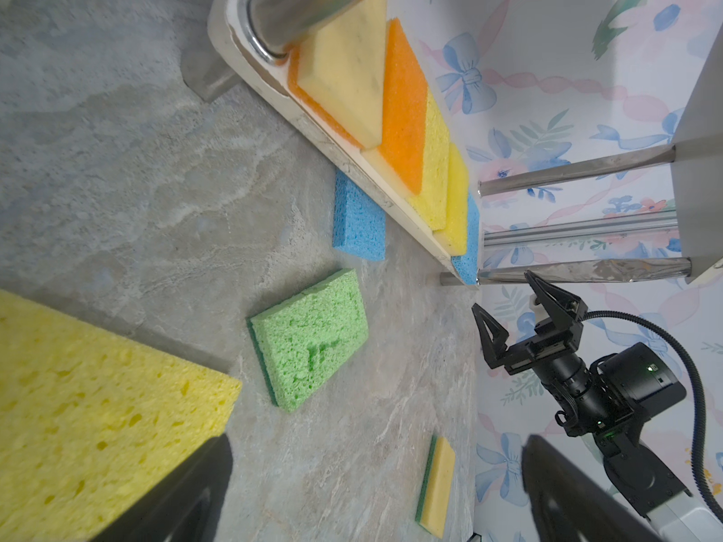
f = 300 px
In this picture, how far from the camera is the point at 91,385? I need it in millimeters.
137 mm

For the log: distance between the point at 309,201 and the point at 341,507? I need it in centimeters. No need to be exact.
27 cm

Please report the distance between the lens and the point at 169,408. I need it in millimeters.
161 mm

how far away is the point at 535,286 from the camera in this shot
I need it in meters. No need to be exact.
0.38 m

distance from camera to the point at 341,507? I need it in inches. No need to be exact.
11 in

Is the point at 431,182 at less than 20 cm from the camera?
no

